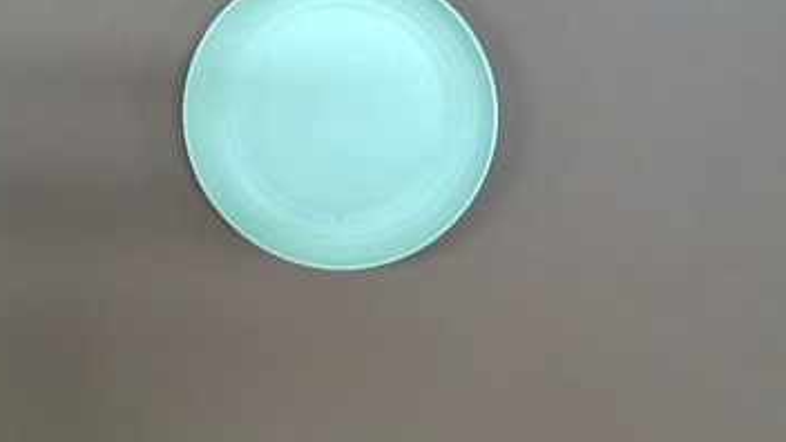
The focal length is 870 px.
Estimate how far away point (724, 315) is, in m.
0.660
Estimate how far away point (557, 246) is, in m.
0.654
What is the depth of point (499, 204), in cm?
64.9
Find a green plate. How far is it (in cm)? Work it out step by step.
Position in the image: (338, 106)
Edges: (184, 114), (496, 114)
Size in pixels = 496 − 184 = 312 px
Real size ≈ 22.4 cm
Depth = focal length × real size ÷ size in pixels = 870 × 22.4 ÷ 312 = 62.5 cm
